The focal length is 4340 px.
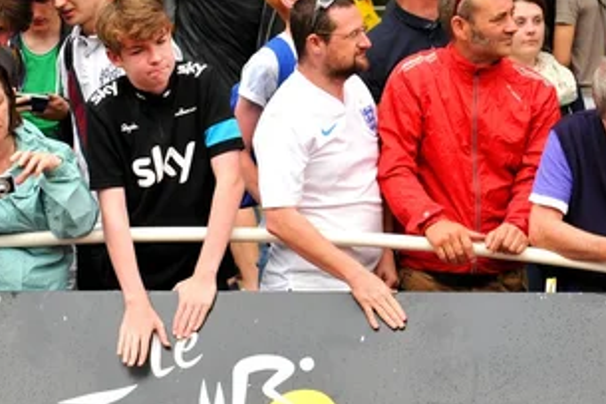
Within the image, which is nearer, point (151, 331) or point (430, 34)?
point (151, 331)

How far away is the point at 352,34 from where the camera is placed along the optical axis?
14.9 meters

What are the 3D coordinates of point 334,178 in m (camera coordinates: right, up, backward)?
(0.11, 0.08, -15.02)

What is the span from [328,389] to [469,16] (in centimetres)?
184

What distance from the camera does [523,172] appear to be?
15.1 meters

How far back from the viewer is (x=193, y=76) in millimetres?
14944

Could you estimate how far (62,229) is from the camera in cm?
1455

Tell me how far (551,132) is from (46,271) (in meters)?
1.78

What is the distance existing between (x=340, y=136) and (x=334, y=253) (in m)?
0.87

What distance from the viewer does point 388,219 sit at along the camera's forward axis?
15.4m

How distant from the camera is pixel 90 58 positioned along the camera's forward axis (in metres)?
17.3

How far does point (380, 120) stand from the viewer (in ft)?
50.0

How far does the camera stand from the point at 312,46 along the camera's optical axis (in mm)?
14933

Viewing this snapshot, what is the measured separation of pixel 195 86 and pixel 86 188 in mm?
521

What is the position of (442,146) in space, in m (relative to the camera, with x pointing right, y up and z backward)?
(0.48, 0.19, -15.10)

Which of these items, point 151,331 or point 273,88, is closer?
point 151,331

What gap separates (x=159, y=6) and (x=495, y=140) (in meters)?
1.27

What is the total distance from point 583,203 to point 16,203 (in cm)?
191

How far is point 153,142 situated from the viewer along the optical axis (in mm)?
14873

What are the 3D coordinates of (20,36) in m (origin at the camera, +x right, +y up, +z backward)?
(-1.18, 0.69, -18.22)
